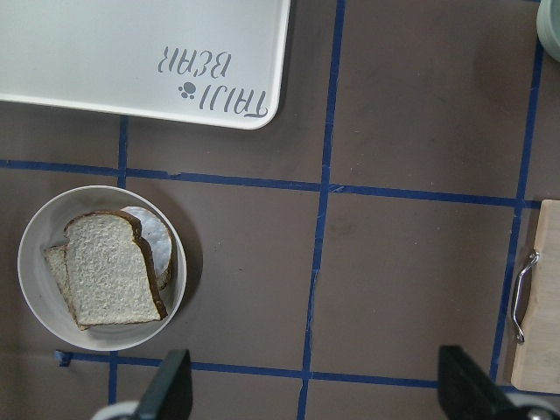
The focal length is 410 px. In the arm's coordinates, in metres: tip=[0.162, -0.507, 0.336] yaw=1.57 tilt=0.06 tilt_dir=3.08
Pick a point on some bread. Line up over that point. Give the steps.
Bread: at (108, 286)
Spot straight below the gripper: (293, 247)
Gap right in the picture ≈ -0.211 m
Gap up in the picture ≈ -0.034 m
Picture right, in the arm's axes = (cos(yaw), sin(yaw)) = (cos(1.57), sin(1.57)) = (0.001, 1.000)
Picture up, in the arm's axes = (-sin(yaw), cos(yaw)) = (-1.000, 0.001)
Move = gap right × picture right + gap up × picture up = -0.211 × (0.001, 1.000) + (-0.034) × (-1.000, 0.001) = (0.034, -0.211) m
Goal = tip + move = (0.162, -0.507) + (0.034, -0.211) = (0.196, -0.718) m
Length of the move = √(0.034² + (-0.211)²) = 0.214 m
Already lined up (within 0.02 m)? 0.214 ≥ 0.02, so no
